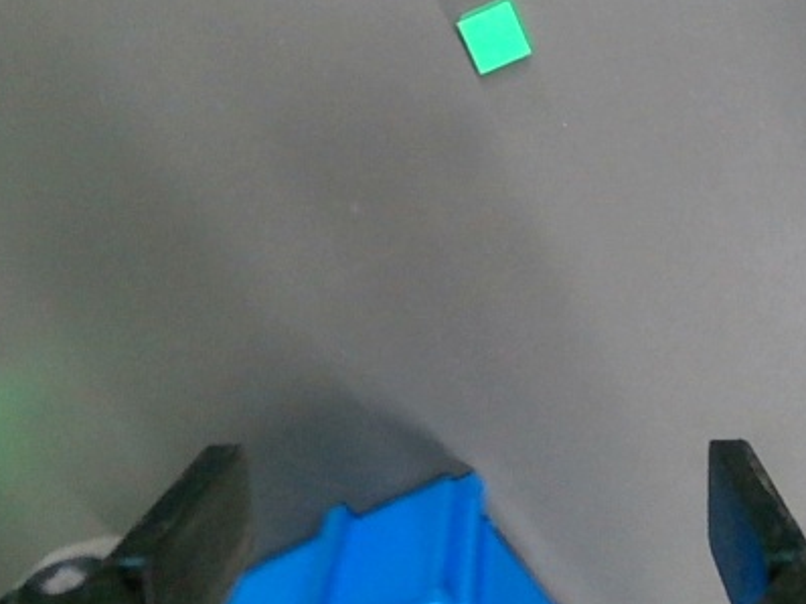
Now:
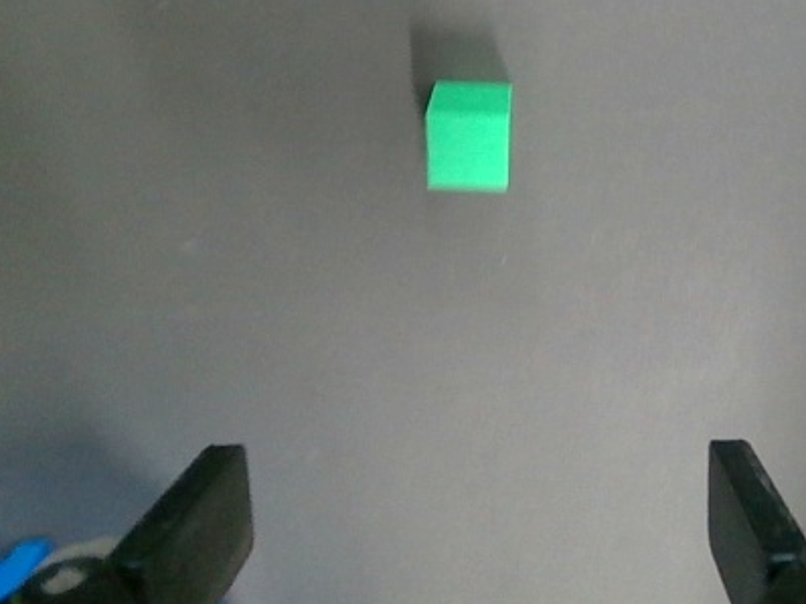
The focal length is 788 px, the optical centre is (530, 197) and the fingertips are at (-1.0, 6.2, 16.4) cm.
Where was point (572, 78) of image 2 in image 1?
out of view
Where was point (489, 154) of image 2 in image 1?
[509, 33]
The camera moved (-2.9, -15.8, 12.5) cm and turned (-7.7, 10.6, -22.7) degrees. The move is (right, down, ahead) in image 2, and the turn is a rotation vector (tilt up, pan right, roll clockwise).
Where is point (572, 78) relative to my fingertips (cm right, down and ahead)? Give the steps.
In image 1: out of view, so can't triangulate
Estimated depth ~ 35.0 cm
Right of the camera = (x - centre x) * depth / focal length = (572 - 530) * 35.0 / 788 = 1.9 cm
Down from the camera = (y - centre y) * depth / focal length = (78 - 197) * 35.0 / 788 = -5.3 cm
From the fingertips = (right, down, depth) - fingertips = (1.9, -5.3, 35.0) - (-1.0, 6.2, 16.4) = (2.9, -11.5, 18.6) cm
Between the fingers? no
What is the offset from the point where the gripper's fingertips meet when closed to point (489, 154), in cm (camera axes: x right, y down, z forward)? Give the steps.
In image 1: (509, 33)
Lens distortion: small
Corrected for the turn = (509, 33) rotated by (7.7, -10.6, 22.7) degrees = (452, -107)
Disparity in y = -107 - 154 = -261 px
Pixels from centre = -107 - 197 = -304 px
Depth = (focal length * move down - pixels from centre * move ahead) / disparity = (788 * (-15.8) - (-304) * 12.5) / (-261) = (-12450.4 - (-3800)) / (-261) = -8650.4 / (-261) = 33.1 cm
Right of the camera = (x - centre x) * depth / focal length = (489 - 530) * 33.1 / 788 = -1.7 cm
Down from the camera = (y - centre y) * depth / focal length = (154 - 197) * 33.1 / 788 = -1.8 cm
From the fingertips = (right, down, depth) - fingertips = (-1.7, -1.8, 33.1) - (-1.0, 6.2, 16.4) = (-0.7, -8.0, 16.7) cm
Between the fingers? no
